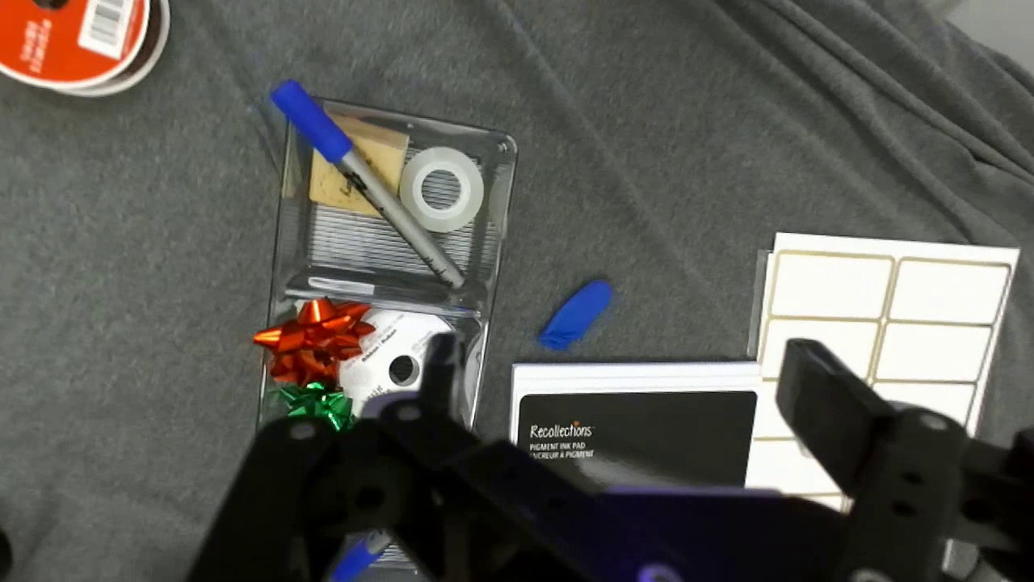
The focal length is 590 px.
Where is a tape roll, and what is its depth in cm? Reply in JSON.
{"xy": [439, 158], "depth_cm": 36.9}
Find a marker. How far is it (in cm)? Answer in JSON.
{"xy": [288, 95], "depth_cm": 29.9}
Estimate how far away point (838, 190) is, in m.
0.446
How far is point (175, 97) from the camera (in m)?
0.352
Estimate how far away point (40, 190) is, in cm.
34.9
